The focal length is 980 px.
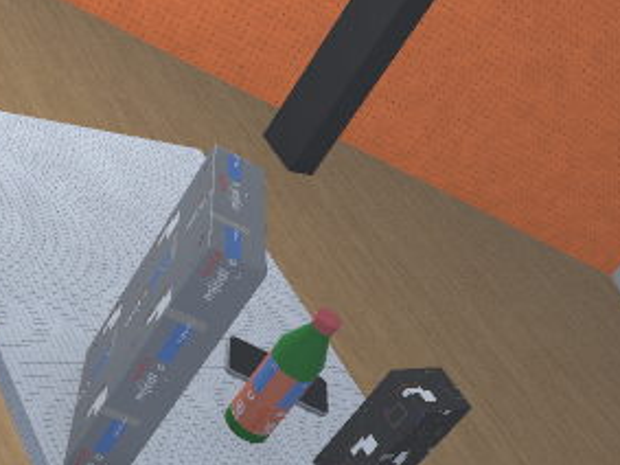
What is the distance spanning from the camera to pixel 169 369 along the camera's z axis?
0.859 meters

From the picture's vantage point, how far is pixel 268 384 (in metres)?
1.068

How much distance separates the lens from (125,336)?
92.3cm

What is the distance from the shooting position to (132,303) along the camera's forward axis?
0.961 metres

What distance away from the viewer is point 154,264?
3.117ft

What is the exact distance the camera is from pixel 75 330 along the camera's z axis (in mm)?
1088

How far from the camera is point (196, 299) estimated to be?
0.820m

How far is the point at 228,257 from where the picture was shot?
799 mm

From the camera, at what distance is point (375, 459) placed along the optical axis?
1077 millimetres
